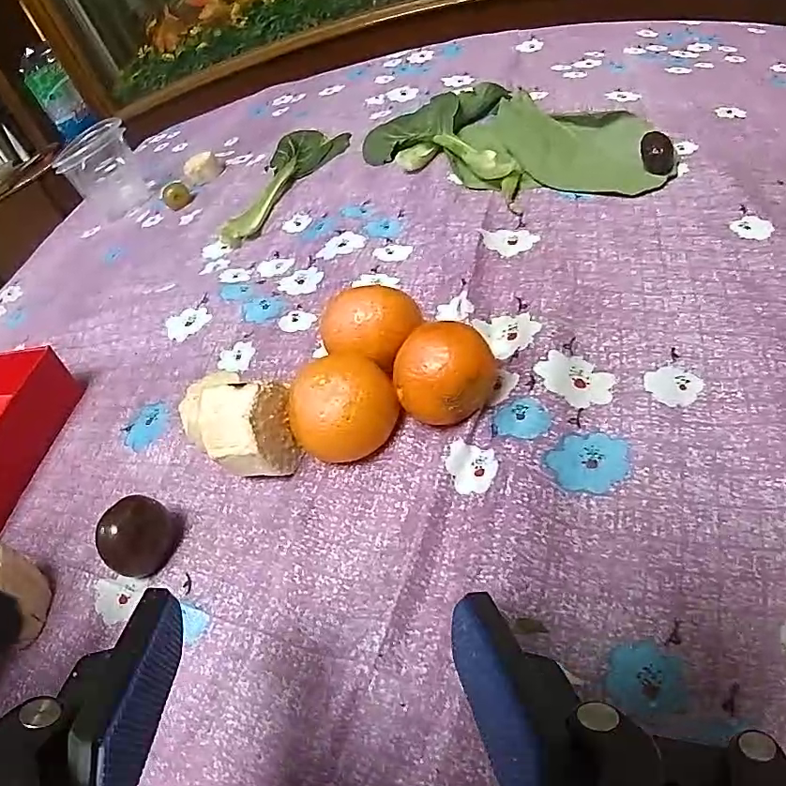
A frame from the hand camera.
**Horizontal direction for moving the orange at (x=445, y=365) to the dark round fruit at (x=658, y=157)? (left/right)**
Right.

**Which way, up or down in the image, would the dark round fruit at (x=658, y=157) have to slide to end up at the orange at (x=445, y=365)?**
Down.

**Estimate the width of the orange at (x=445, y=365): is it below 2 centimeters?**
No.

